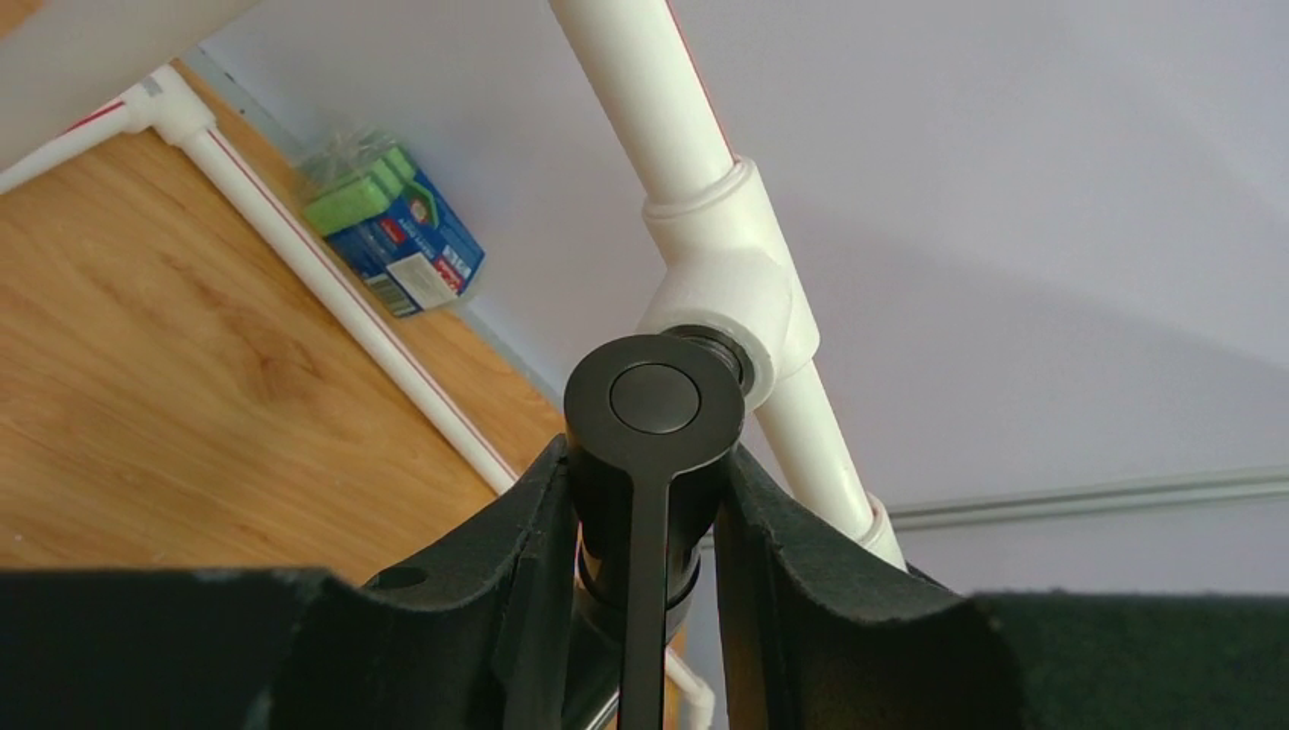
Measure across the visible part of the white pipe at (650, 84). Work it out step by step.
Actual span ≈ 2.2 cm
Endpoints: (604, 108), (692, 64)
Span in the image = √((692 - 604)² + (108 - 64)²) = 98 px
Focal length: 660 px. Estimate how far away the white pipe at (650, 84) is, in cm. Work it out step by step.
Distance = focal length × actual span / span in the image = 660 × 2.2 / 98 = 14.8 cm
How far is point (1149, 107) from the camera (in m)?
0.45
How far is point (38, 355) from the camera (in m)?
0.35
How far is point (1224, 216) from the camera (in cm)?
51.1
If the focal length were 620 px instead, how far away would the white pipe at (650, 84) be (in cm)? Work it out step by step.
Distance = focal length × actual span / span in the image = 620 × 2.2 / 98 = 13.9 cm
